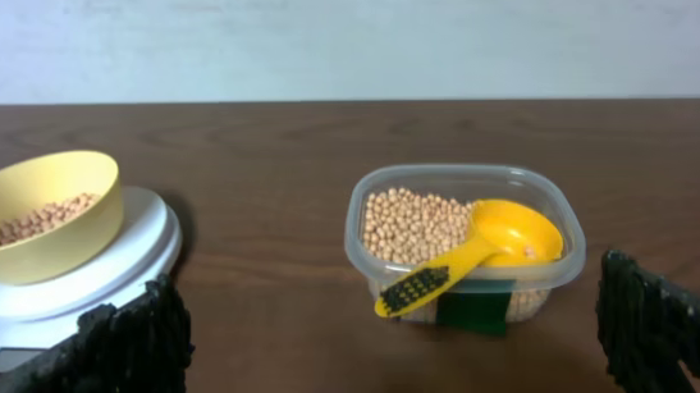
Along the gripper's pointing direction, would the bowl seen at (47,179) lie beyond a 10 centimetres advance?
yep
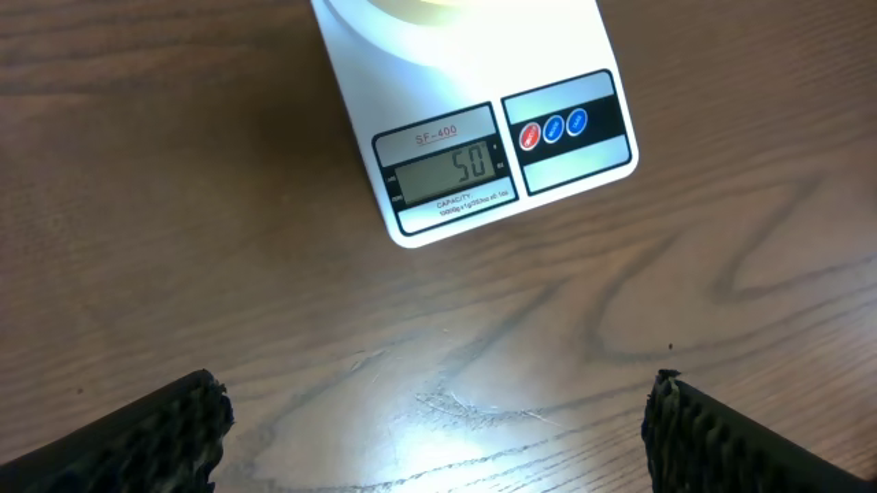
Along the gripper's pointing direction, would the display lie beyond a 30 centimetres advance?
nope
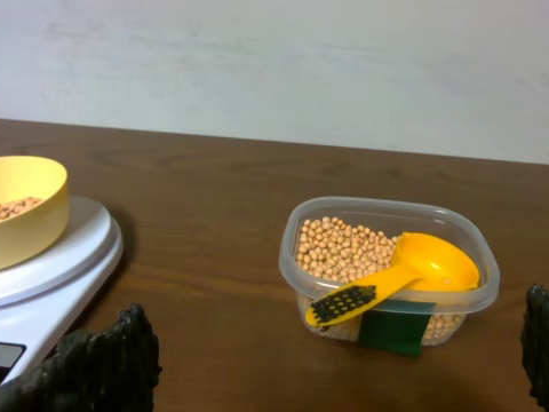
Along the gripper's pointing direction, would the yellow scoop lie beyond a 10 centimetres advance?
yep
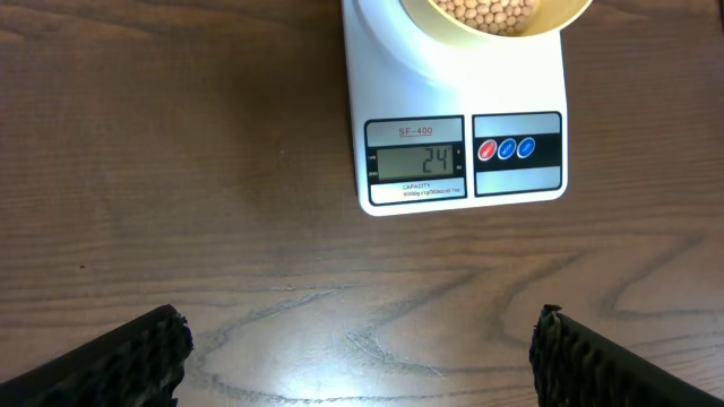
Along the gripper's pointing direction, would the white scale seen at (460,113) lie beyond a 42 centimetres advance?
nope
